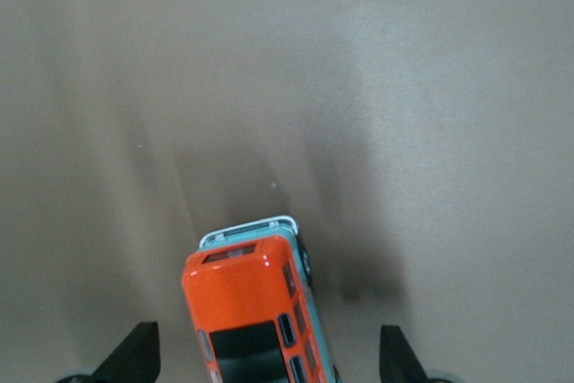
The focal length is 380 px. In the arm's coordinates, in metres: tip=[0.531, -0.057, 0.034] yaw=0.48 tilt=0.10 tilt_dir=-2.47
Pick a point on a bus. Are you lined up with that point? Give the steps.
Bus: pixel (262, 342)
Going straight down, the gripper lands at: (273, 334)
Error right in the image ≈ -0.001 m
Error up in the image ≈ 0.009 m (as if seen from straight overhead; perspective puts the point's pixel below the landing spot)
Image right, in the arm's axes = (cos(yaw), sin(yaw)) = (cos(0.48), sin(0.48)) = (0.887, 0.462)
Image up, in the arm's axes = (-sin(yaw), cos(yaw)) = (-0.462, 0.887)
Move = error right × image right + error up × image up = -0.001 × (0.887, 0.462) + 0.009 × (-0.462, 0.887) = (-0.005, 0.008) m
New position = tip + move = (0.531, -0.057) + (-0.005, 0.008) = (0.526, -0.049) m
Length of the move = √((-0.005)² + 0.008²) = 0.009 m
Lined up (within 0.02 m)? 0.009 < 0.02, so yes
